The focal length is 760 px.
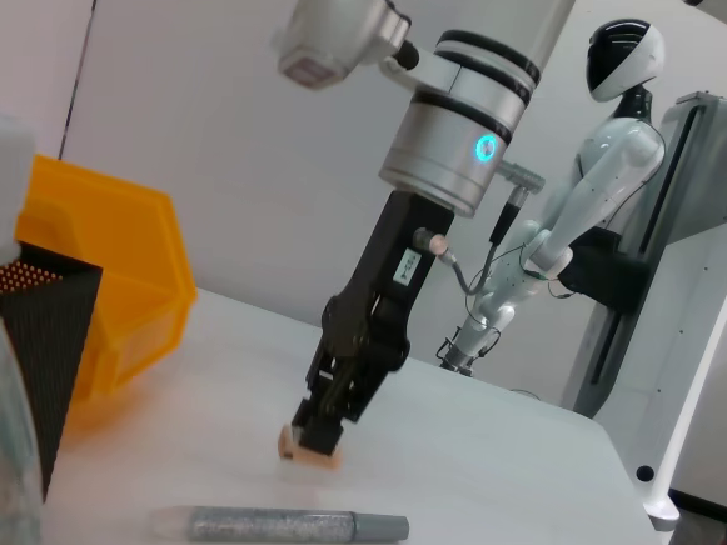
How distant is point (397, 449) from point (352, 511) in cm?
12.9

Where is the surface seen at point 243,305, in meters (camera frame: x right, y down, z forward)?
(-0.120, 0.033, 0.760)

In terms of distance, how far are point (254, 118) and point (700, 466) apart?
2.46m

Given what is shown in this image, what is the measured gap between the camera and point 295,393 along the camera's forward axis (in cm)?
56.0

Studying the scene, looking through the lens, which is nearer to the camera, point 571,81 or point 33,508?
point 33,508

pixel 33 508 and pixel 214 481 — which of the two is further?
pixel 214 481

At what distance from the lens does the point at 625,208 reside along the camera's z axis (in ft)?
6.45

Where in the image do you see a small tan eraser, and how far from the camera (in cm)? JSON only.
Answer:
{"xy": [310, 456], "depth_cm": 43.3}

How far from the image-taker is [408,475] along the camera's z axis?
0.48m

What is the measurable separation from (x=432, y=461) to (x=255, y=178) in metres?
0.39

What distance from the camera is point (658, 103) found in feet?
7.72

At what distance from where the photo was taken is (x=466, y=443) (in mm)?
564

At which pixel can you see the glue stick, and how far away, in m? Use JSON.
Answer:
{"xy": [287, 524], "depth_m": 0.359}

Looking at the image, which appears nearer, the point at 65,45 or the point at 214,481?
the point at 214,481

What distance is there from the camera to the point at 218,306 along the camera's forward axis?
72.8 centimetres

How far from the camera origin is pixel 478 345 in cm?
194.4

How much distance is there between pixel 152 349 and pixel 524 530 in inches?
9.63

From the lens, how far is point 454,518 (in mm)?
438

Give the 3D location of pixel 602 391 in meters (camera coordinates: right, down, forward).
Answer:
(0.602, 0.302, 1.928)
